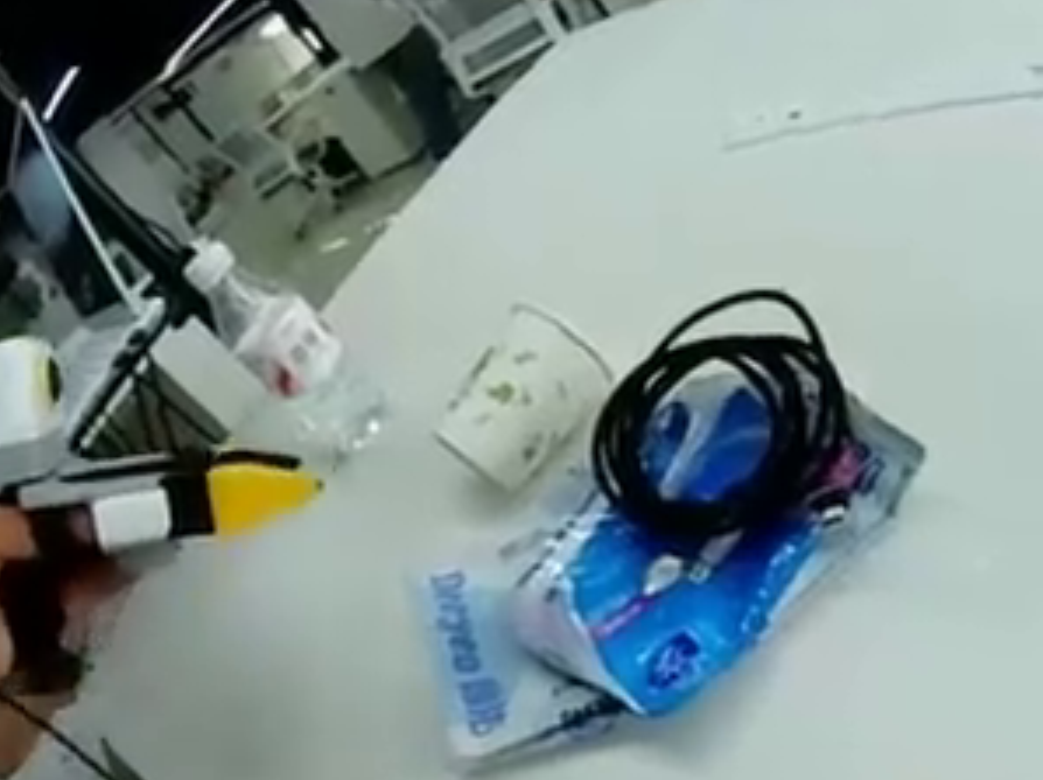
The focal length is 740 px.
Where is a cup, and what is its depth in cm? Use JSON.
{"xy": [537, 383], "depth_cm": 35.4}
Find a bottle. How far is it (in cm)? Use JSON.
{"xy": [278, 337], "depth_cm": 44.8}
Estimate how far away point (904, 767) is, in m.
0.199
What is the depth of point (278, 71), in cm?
425.5
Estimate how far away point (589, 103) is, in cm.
75.7
